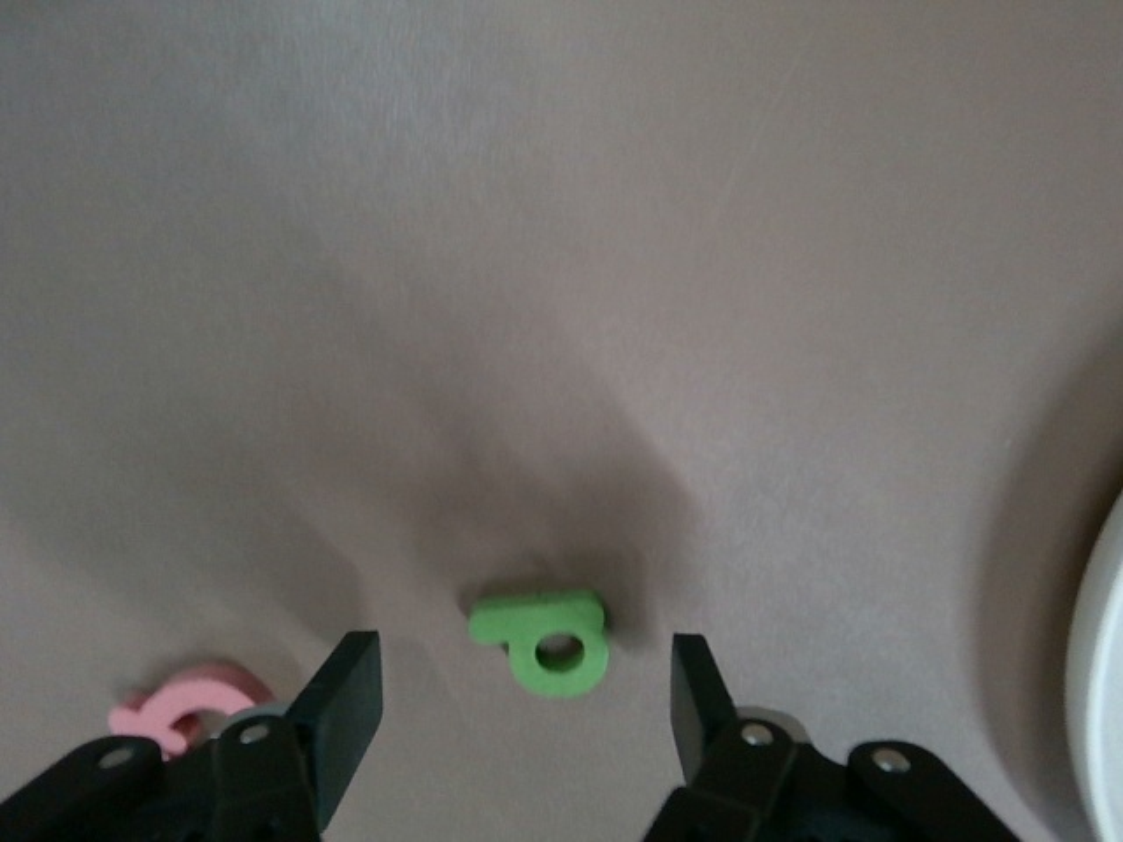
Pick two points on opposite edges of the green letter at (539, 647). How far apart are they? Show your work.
Physical size ~ 2.5 cm
Opposite edges: (535, 593), (543, 696)
Size in pixels = sqrt((543 - 535)**2 + (696 - 593)**2) = 103 px
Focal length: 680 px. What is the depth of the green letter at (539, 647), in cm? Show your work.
Distance from the camera = focal length * physical size / size in pixels = 680 * 2.5 / 103 = 16.5 cm
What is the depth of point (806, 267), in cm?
15.6
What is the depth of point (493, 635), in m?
0.160
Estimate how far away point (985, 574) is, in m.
0.168
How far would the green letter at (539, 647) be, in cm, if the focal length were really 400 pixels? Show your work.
Distance from the camera = focal length * physical size / size in pixels = 400 * 2.5 / 103 = 9.7 cm
